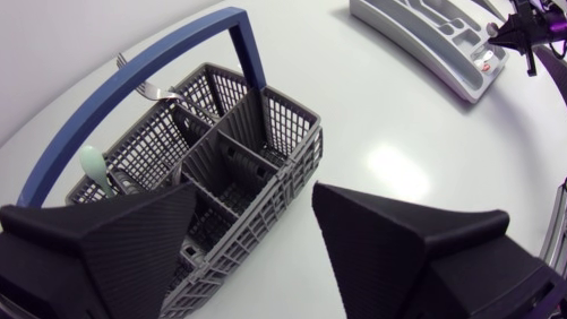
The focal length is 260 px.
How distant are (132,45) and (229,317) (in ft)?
1.977

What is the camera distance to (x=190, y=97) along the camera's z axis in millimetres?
261

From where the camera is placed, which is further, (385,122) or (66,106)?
(66,106)

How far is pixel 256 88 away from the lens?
237mm

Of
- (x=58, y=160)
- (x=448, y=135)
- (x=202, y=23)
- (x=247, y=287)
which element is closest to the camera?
(x=58, y=160)

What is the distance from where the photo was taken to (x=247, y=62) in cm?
20.7

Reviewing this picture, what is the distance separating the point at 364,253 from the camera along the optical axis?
7.1 centimetres

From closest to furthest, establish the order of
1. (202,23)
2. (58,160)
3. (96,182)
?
(58,160), (202,23), (96,182)

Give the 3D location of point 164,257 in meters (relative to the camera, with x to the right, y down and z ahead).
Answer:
(-0.039, 0.035, 0.077)

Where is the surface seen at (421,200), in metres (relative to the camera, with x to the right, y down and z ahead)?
(0.181, 0.058, 0.299)

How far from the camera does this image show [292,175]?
219mm

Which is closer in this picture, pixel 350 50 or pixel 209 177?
pixel 209 177

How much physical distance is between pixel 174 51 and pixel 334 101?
11.33 inches

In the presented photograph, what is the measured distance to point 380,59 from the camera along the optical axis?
425mm

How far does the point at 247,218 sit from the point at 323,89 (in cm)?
27.2

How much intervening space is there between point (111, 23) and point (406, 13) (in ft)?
2.158

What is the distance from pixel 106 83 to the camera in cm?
11.3

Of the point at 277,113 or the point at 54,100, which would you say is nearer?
the point at 277,113

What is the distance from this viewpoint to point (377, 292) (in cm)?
6.4

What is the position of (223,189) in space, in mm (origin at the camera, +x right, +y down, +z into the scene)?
(-68, 35, 289)

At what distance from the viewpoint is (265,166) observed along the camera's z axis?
22.0 centimetres

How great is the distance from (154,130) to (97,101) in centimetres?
14.4

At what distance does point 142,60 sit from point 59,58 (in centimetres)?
51.6
